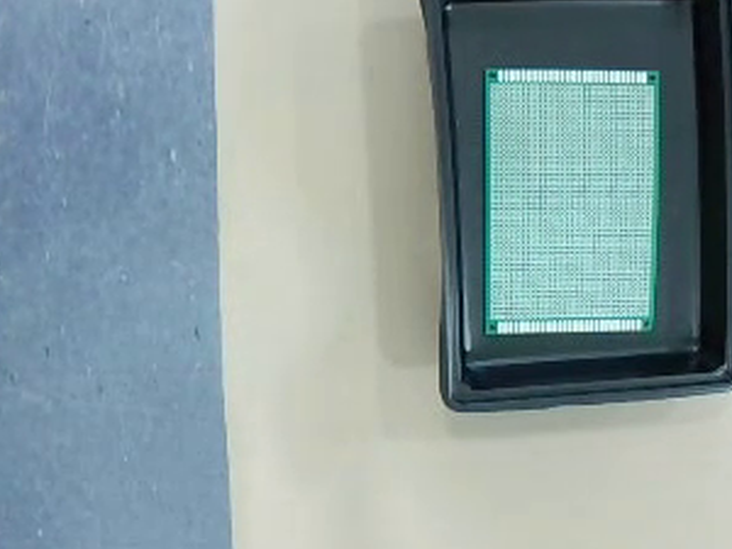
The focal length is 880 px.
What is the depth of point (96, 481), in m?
1.389
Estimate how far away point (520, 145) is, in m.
0.379
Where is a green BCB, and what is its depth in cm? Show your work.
Location: (572, 198)
Edge pixels: (571, 333), (574, 70)
Size in the image = √((574 − 571)² + (333 − 70)²) = 263 px
True size ≈ 12.0 cm
Depth = focal length × true size / size in the image = 880 × 12.0 / 263 = 40.2 cm
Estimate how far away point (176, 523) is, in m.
1.397
